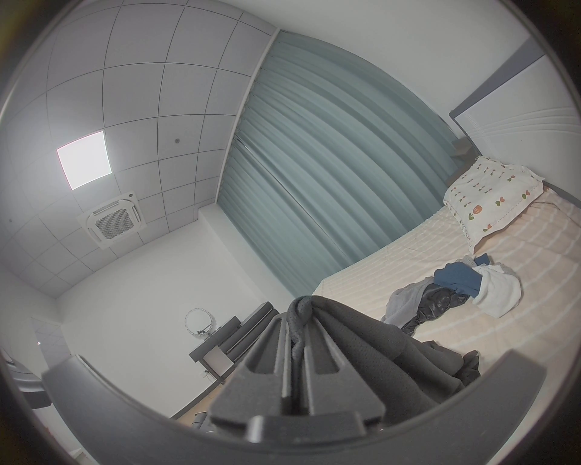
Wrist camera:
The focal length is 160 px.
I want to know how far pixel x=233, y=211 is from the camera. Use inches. 121.3 in
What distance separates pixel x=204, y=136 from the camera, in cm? 182.7 cm
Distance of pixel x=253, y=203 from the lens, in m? 2.578 m
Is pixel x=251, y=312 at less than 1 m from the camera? no
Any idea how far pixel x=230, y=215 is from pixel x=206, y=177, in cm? 96.3 cm
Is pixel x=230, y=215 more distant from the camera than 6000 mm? no
